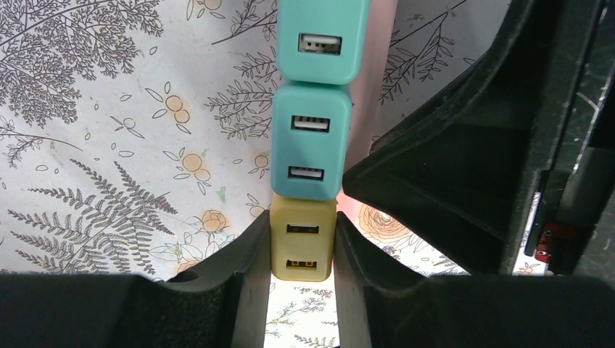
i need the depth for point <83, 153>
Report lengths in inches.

7.5 in

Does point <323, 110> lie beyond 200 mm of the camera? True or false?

false

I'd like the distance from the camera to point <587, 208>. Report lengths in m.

0.086 m

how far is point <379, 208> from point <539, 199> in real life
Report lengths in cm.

6.5 cm

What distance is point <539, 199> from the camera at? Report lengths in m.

0.092 m

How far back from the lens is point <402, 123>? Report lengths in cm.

15.2 cm

